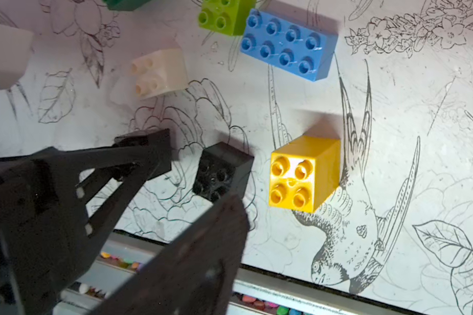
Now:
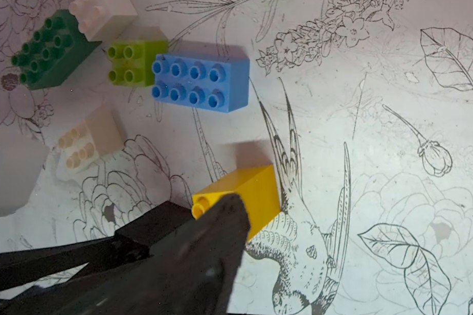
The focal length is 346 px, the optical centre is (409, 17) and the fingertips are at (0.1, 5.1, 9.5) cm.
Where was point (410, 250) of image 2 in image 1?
[463, 252]
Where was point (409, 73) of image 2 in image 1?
out of view
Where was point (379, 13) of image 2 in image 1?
out of view
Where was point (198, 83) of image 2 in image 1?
[291, 46]
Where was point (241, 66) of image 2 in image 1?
[332, 40]
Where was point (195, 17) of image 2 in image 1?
out of view
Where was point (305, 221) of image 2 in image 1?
[361, 200]
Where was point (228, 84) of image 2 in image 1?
[320, 54]
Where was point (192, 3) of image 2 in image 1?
out of view
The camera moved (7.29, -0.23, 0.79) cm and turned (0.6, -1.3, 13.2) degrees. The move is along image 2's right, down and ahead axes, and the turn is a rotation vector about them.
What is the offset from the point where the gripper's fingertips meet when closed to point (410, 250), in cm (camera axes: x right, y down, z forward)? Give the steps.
In image 1: (463, 252)
Lens distortion: small
Corrected for the turn = (463, 252) rotated by (-0.6, 1.3, -13.2) degrees = (525, 239)
Shift in x = 525 - 410 = 115 px
Pixels from centre = 525 - 409 = 116 px
Depth = (focal length · move right - pixels from centre · move ahead) / shift = (346 · 7.29 - 116 · 0.79) / 115 = (2522.34 - 91.64) / 115 = 2430.7 / 115 = 21.1 cm
Right of the camera ≈ 0.1 cm
Down from the camera ≈ 13.3 cm
From the fingertips = (right, down, depth) - fingertips = (0.1, 13.3, 21.1) - (0.1, 5.1, 9.5) = (0.0, 8.2, 11.6) cm
If I closed now, would that point be between the fingertips? no
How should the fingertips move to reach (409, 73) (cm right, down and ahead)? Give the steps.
In image 1: out of view, so can't triangulate
Estimated depth ≈ 22.0 cm
Right of the camera ≈ 0.0 cm
Down from the camera ≈ 3.3 cm
From the fingertips = (right, down, depth) - fingertips = (0.0, 3.3, 22.0) - (0.1, 5.1, 9.5) = (-0.1, -1.8, 12.5) cm
If I closed now, would that point be between the fingertips? no
